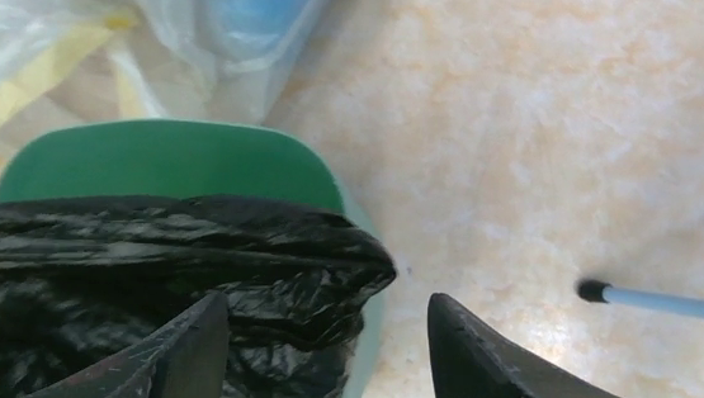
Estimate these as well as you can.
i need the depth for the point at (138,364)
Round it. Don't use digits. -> nine centimetres
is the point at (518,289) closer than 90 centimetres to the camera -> yes
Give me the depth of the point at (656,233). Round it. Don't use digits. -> forty-eight centimetres
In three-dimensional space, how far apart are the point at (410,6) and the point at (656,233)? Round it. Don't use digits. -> thirty-one centimetres
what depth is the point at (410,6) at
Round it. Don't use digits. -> fifty-four centimetres
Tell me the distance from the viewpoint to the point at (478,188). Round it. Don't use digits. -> fifty-one centimetres
